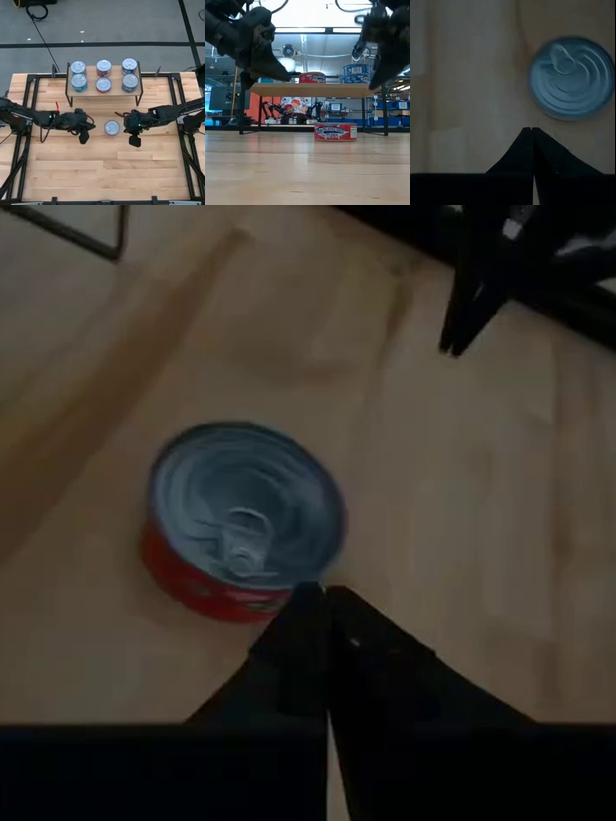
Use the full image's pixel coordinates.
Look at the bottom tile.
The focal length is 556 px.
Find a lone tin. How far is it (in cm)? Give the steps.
Pixel: (242, 522)
Endpoints: (145, 509), (342, 536)
Size in pixels = √((342 − 145)² + (536 − 509)²) = 199 px
Physical size ≈ 8.2 cm
Distance from the camera = focal length × physical size / size in pixels = 556 × 8.2 / 199 = 22.9 cm
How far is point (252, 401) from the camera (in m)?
0.315
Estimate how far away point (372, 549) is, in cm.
28.0
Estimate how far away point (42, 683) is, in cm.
19.6
